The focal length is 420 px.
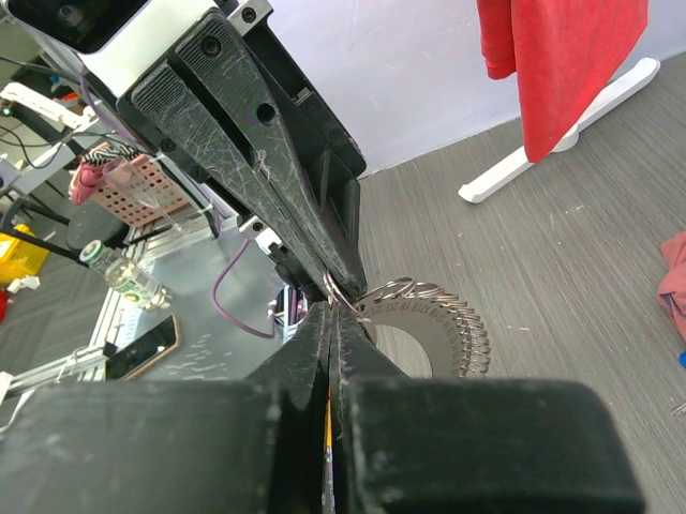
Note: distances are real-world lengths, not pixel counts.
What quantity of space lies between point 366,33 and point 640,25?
37.5 cm

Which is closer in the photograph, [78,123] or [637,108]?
[637,108]

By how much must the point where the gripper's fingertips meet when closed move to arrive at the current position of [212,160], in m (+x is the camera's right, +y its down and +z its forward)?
(-0.049, -0.059, 0.022)

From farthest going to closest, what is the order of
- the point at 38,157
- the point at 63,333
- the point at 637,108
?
the point at 63,333 > the point at 38,157 > the point at 637,108

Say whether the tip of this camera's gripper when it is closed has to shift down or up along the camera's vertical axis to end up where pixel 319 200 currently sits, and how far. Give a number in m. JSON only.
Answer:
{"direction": "up", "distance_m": 0.043}

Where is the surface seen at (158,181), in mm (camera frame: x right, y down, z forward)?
(-376, -168, 879)

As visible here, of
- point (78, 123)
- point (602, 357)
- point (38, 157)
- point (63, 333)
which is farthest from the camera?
point (63, 333)

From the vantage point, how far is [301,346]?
100 millimetres

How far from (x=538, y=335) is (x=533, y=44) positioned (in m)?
0.319

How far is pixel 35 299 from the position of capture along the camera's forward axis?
2.662 m

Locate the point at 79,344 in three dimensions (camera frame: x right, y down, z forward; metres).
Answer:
(-1.320, 0.424, 2.140)

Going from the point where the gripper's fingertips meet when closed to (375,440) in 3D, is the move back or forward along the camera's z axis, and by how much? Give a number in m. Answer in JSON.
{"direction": "back", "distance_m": 0.116}

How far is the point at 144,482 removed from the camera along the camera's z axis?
0.098ft

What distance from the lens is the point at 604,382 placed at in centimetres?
44.5

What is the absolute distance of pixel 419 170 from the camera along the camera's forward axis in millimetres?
769

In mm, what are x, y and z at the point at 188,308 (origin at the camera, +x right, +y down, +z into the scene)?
(-284, 90, 800)

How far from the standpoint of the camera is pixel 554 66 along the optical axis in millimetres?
411

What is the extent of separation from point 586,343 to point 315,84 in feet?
1.915

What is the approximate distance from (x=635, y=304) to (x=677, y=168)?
223mm

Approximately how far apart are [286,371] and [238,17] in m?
0.152

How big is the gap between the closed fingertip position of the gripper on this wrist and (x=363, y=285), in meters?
0.021

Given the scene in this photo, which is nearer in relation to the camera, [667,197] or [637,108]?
[667,197]

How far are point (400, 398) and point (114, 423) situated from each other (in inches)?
0.89

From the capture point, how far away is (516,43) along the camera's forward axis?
0.391m

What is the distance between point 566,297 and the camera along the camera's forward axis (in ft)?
1.695

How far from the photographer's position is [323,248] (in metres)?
0.161

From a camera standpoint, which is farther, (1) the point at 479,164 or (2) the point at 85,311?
(2) the point at 85,311
